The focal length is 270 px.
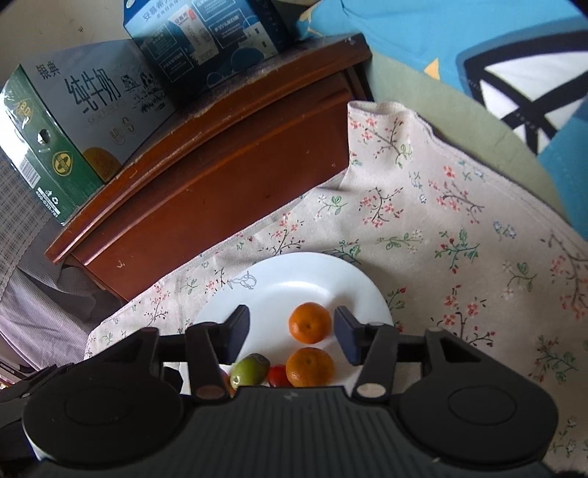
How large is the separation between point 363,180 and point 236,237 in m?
0.173

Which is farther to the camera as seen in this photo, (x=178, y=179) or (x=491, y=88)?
(x=178, y=179)

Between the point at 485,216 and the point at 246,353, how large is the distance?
0.230 m

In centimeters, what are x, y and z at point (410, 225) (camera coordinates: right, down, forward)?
(11.5, -2.0, 24.5)

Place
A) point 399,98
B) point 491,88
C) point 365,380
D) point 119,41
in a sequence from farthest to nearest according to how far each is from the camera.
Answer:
1. point 119,41
2. point 399,98
3. point 491,88
4. point 365,380

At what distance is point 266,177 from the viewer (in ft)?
1.007

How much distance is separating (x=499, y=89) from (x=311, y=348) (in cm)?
20.4

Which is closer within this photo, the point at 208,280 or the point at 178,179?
the point at 178,179

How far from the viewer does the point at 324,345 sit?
20.9 centimetres

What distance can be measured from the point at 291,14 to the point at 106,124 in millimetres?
358

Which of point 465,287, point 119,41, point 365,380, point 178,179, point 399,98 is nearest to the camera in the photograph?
point 365,380

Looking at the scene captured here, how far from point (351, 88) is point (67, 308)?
66.8 cm

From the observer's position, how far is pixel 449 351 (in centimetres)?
7.3

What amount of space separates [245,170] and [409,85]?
0.193 m

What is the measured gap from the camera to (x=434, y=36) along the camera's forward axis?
4.52 inches

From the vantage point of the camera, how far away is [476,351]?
6.5cm

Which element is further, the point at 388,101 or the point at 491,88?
the point at 388,101

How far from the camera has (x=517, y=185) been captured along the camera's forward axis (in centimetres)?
11.2

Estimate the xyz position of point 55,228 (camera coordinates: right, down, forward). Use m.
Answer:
(-0.537, -0.042, 0.454)

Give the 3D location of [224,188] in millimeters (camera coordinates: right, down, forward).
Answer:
(-75, -67, 303)

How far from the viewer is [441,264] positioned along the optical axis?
0.203 meters

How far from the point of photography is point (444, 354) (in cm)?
7.4

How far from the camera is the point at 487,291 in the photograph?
6.69 inches
